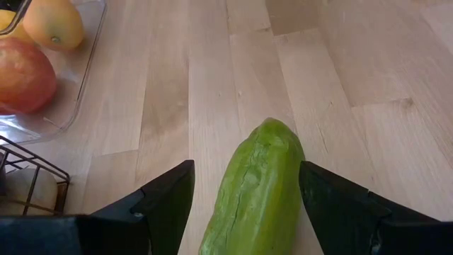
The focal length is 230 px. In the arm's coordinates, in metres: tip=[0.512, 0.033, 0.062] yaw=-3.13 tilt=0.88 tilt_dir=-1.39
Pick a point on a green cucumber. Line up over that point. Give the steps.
Green cucumber: at (250, 229)
Spot straight below the gripper: (255, 183)
Error right in the image: about -0.004 m
Error up in the image: about -0.025 m
Image right, in the arm's axes = (cos(yaw), sin(yaw)) = (cos(-3.13), sin(-3.13)) = (-1.000, -0.012)
Image up, in the arm's axes = (-sin(yaw), cos(yaw)) = (0.012, -1.000)
Move = error right * image right + error up * image up = -0.004 * (-1.000, -0.012) + (-0.025) * (0.012, -1.000) = (0.004, 0.025) m
New position = tip + move = (0.512, 0.033) + (0.004, 0.025) = (0.516, 0.058) m
Length of the move = sqrt(0.004^2 + 0.025^2) = 0.025 m
Already lined up (within 0.02 m)? 0.025 >= 0.02, so no
